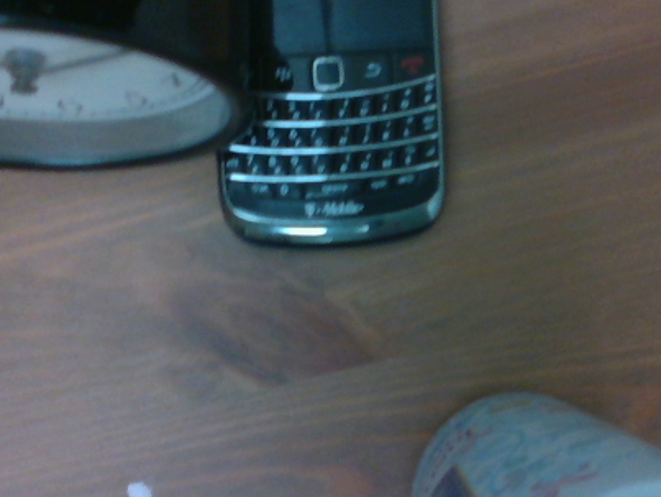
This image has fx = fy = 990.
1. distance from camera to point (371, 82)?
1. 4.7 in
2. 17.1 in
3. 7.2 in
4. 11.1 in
4
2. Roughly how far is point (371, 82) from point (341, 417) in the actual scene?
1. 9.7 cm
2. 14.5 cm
1
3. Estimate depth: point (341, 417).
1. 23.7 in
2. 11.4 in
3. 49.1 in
2
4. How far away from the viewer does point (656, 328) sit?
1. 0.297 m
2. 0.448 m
1
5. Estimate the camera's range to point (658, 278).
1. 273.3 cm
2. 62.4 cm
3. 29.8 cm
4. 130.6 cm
3
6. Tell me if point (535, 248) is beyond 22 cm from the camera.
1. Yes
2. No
1
